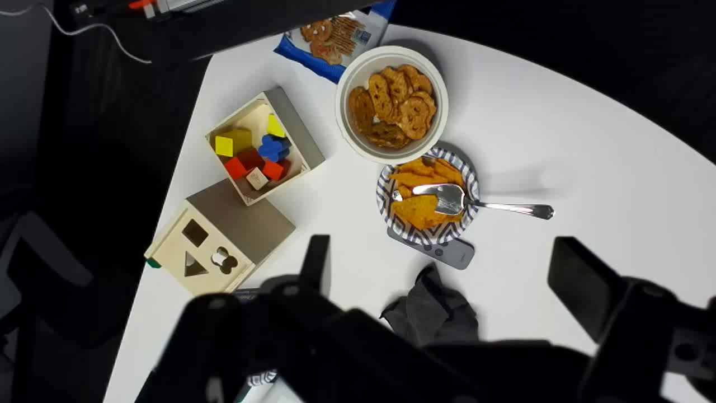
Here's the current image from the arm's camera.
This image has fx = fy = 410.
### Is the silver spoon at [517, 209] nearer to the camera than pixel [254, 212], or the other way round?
silver spoon at [517, 209]

